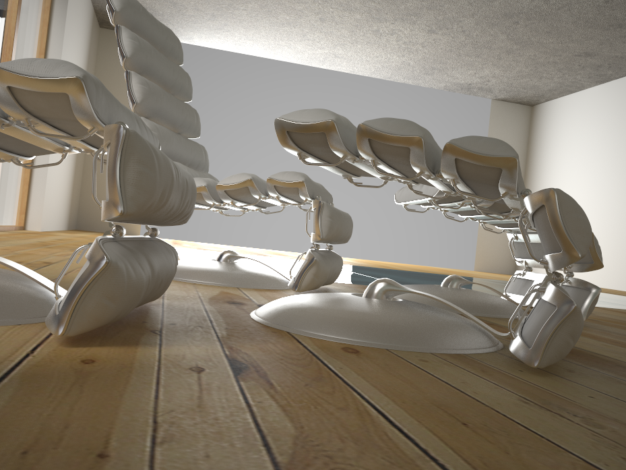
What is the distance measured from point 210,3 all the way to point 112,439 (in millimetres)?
6127

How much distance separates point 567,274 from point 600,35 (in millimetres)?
4677

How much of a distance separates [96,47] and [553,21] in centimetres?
505

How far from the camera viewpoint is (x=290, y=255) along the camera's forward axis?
238 inches

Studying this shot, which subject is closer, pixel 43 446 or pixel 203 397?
pixel 43 446

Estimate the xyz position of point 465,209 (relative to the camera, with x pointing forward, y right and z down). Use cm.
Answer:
(208, 53, -9)

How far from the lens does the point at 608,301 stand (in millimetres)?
3681

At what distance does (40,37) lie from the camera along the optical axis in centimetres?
494

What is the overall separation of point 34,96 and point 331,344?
0.60 metres

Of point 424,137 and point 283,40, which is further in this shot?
point 283,40

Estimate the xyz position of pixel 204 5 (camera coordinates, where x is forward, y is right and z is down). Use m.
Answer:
(6.09, -1.11, -2.35)

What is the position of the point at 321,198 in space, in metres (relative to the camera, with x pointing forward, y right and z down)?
(1.97, 0.03, -0.12)

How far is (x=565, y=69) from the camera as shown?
683 centimetres

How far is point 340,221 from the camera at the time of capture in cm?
194

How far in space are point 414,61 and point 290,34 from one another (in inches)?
60.8

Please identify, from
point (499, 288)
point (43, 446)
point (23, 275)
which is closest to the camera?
point (43, 446)

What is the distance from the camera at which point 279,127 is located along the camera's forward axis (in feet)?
3.70

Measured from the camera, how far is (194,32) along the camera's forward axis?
274 inches

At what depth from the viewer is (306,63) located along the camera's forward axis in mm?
7685

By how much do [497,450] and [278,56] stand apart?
7419mm

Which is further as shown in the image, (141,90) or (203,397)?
(141,90)

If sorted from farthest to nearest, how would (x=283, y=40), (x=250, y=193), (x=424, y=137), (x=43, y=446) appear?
(x=283, y=40) > (x=250, y=193) > (x=424, y=137) > (x=43, y=446)

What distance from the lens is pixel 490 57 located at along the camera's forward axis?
22.1 ft
